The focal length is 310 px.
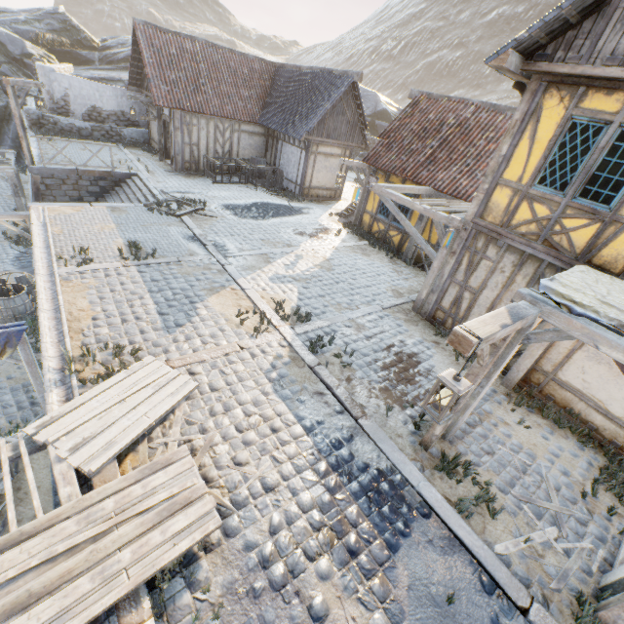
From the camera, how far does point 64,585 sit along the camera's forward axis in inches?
120

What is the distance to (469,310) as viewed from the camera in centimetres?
815

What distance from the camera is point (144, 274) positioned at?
8.19 m

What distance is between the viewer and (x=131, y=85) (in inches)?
708

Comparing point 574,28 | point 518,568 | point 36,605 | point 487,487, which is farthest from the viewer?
point 574,28

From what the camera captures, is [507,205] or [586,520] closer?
[586,520]

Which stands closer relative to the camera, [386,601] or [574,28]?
[386,601]

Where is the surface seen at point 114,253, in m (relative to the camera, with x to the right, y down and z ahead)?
(-5.58, -1.67, 8.81)

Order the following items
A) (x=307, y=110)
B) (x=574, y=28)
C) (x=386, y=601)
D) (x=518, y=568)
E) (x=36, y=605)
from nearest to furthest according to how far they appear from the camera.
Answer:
(x=36, y=605) → (x=386, y=601) → (x=518, y=568) → (x=574, y=28) → (x=307, y=110)

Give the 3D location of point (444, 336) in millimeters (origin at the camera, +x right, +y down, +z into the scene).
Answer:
(3679, 692, 8688)

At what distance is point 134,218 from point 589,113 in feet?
40.8

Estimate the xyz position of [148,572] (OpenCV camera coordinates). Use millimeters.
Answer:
(-1684, 2689, 3217)

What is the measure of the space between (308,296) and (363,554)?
6.14 m

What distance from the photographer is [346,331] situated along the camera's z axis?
7930mm

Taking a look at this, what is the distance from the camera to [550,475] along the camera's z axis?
18.4ft

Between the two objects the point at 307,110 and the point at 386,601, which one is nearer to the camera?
the point at 386,601

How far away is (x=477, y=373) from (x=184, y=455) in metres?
4.25

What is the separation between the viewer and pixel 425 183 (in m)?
11.3

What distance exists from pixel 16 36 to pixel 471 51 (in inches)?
3773

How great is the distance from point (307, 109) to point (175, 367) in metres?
15.1

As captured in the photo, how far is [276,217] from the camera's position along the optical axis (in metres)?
14.0

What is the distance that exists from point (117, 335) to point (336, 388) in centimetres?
449

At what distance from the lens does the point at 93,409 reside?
15.3ft
